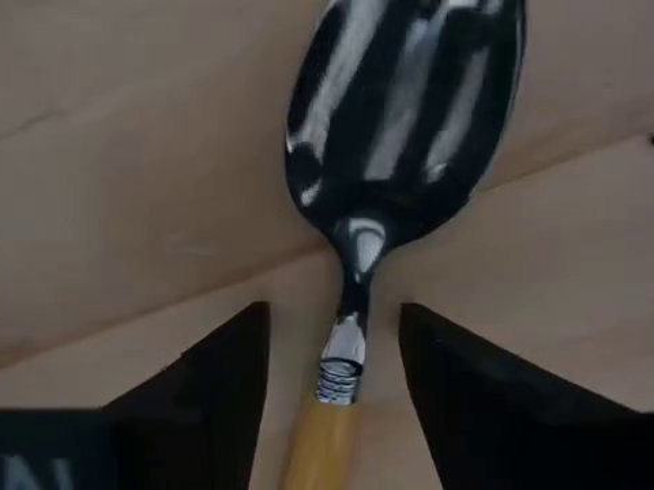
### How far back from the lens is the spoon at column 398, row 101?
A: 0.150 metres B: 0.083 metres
B

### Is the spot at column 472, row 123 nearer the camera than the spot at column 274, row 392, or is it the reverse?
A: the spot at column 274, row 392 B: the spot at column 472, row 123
B

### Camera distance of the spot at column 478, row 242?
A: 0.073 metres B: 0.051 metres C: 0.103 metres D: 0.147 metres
C

